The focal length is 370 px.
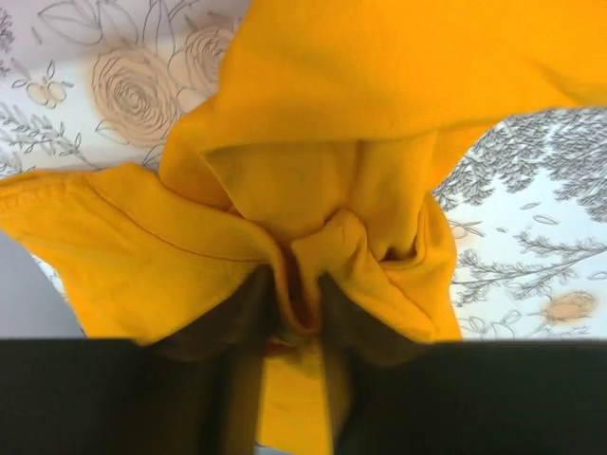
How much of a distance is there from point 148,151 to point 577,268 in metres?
0.19

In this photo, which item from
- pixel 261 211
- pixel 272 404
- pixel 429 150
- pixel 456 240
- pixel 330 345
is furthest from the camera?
pixel 272 404

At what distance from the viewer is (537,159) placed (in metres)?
0.14

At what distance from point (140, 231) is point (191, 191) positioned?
0.04 metres

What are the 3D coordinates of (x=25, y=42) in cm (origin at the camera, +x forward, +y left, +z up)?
(15.0, 11.0, 7.7)

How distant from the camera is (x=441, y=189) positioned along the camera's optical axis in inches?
5.88

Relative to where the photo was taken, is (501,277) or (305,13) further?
(501,277)

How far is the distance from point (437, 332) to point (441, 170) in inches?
2.57

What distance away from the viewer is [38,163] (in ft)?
0.60

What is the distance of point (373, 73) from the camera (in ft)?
0.34

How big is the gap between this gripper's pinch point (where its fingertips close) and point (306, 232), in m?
0.02

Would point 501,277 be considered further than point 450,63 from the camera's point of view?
Yes

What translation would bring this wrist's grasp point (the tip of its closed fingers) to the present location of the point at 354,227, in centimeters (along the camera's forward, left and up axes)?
(-1.7, -2.2, 1.9)

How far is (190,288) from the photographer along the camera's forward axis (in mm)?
177

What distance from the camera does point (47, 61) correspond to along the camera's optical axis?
0.15 m

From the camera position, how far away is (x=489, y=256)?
0.533ft

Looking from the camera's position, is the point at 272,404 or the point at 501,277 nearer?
the point at 501,277

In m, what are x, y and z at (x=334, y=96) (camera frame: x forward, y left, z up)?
(0.111, -0.011, 0.040)

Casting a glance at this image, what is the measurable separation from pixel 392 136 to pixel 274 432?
0.18 m

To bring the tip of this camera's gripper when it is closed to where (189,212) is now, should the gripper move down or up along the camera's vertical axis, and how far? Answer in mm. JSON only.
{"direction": "up", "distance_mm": 26}

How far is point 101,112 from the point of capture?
6.34 inches

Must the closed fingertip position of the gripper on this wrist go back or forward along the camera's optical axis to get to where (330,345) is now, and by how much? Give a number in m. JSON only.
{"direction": "back", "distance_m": 0.056}

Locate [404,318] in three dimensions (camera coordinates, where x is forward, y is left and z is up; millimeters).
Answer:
(141, -41, -33)

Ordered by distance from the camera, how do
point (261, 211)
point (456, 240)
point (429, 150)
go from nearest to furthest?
point (429, 150)
point (261, 211)
point (456, 240)

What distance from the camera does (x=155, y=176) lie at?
0.539 feet

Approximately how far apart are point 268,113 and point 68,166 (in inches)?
4.76

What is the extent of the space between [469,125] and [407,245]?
0.04 metres
